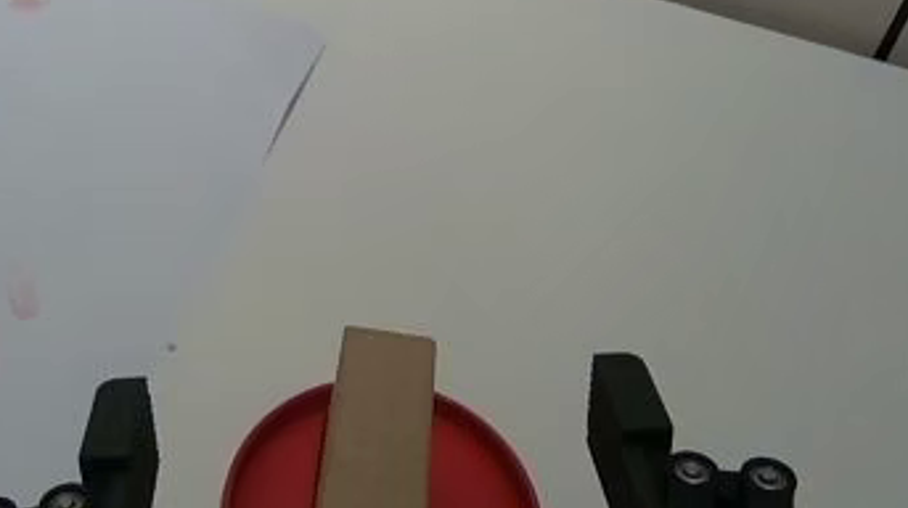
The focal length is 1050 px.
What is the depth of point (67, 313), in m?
0.246
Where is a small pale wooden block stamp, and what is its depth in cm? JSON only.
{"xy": [374, 466], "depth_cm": 17.7}
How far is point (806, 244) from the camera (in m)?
0.288
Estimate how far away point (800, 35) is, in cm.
37.2
